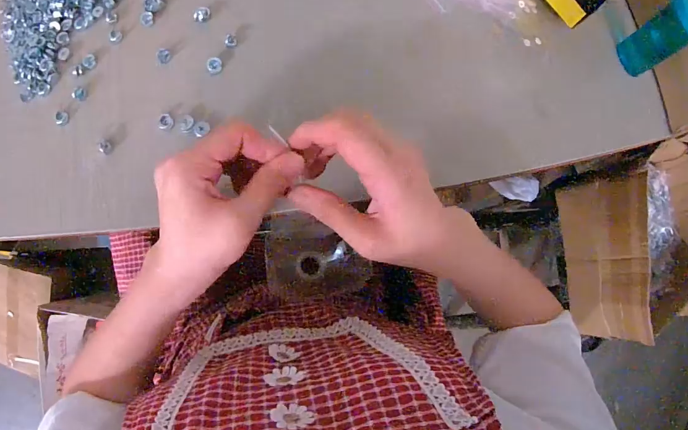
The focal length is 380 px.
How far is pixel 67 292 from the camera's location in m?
0.726

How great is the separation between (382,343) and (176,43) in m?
0.334

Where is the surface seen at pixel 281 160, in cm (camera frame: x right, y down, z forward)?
(-4.2, -3.7, 25.4)

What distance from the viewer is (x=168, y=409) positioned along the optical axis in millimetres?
219

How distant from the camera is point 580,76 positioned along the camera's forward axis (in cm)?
42.2

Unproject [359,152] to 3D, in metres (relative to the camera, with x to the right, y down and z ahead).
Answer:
(0.010, -0.039, 0.236)

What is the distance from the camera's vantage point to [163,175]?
22.3cm

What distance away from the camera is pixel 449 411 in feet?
0.717

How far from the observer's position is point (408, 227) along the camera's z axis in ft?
0.858

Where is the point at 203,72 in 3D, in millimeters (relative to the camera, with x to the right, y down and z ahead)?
(-131, -134, 320)

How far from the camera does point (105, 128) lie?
0.968 ft

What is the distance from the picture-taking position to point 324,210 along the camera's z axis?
261mm

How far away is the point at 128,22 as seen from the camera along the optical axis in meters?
0.312
